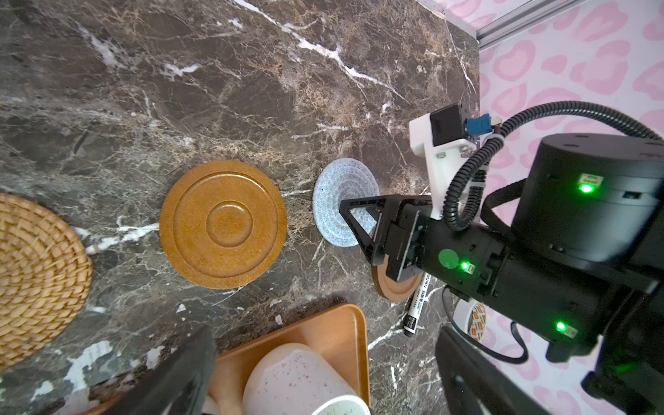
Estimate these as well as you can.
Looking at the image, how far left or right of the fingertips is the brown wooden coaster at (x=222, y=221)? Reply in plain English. 9.2 cm left, approximately.
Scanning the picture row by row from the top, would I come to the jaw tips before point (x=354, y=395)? Yes.
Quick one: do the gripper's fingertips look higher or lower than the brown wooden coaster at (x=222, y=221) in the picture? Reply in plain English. The gripper's fingertips are lower in the picture.
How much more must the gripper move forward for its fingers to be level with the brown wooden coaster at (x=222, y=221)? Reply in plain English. The brown wooden coaster at (x=222, y=221) is 12.0 cm ahead.
